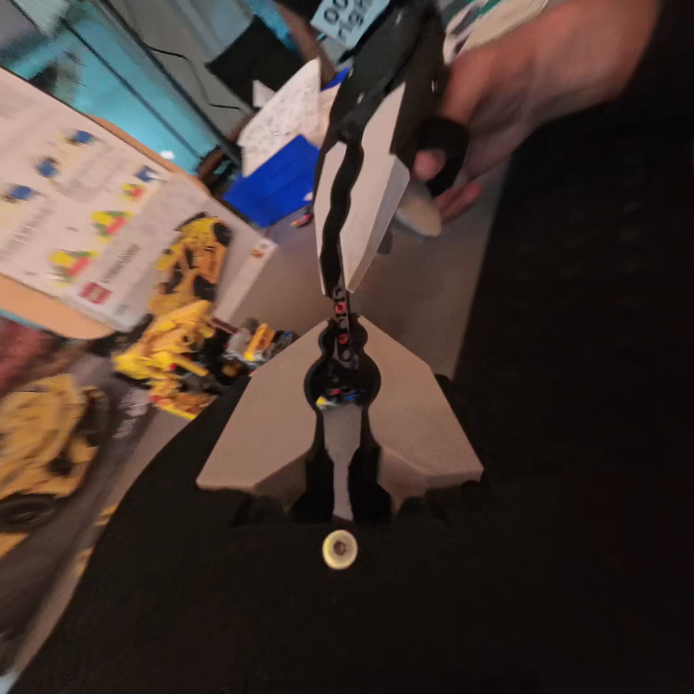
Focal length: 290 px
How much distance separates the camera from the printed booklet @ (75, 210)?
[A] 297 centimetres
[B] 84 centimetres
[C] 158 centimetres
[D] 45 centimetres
[D] 45 centimetres
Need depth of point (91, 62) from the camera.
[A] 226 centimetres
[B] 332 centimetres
[B] 332 centimetres
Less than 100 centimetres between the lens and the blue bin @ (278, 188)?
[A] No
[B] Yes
[B] Yes
